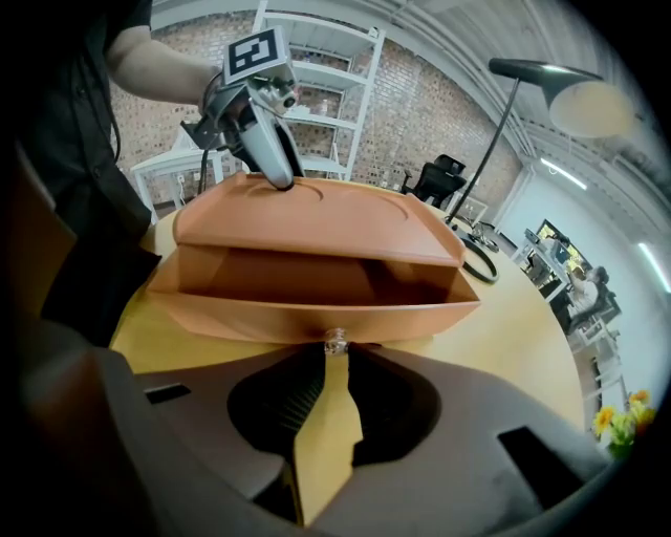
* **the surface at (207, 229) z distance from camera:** 10cm.
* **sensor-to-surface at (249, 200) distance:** 13cm.
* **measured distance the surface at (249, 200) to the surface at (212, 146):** 10cm.
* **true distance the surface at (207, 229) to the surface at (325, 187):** 14cm.
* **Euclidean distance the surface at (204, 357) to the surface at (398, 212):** 24cm.
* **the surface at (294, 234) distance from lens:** 11cm.
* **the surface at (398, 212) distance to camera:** 17cm.
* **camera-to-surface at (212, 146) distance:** 13cm.
